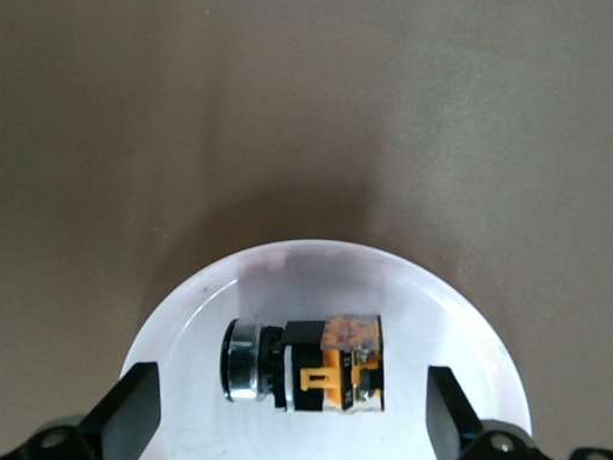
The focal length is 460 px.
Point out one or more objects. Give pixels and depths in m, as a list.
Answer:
- plate [302,273]: 0.201 m
- switch [325,365]: 0.185 m

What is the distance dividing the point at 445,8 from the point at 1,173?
0.218 m

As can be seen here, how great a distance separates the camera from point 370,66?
0.193 metres

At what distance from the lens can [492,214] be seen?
0.648 feet

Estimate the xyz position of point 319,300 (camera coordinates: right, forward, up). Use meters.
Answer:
(0.006, 0.204, -0.031)

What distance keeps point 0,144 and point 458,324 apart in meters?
0.227

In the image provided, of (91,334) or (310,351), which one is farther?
(91,334)

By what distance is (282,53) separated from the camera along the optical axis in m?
0.196

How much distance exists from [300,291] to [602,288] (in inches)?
5.31

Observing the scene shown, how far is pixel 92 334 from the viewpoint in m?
0.232

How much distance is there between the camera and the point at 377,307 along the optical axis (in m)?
0.197

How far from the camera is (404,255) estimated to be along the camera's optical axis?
0.207 meters

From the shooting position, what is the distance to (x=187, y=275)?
221mm

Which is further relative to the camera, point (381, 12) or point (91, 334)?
point (91, 334)

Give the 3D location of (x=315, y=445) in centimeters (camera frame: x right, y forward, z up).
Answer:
(0.5, 22.4, -10.4)

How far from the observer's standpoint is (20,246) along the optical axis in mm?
228

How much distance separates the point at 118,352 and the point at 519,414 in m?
0.191
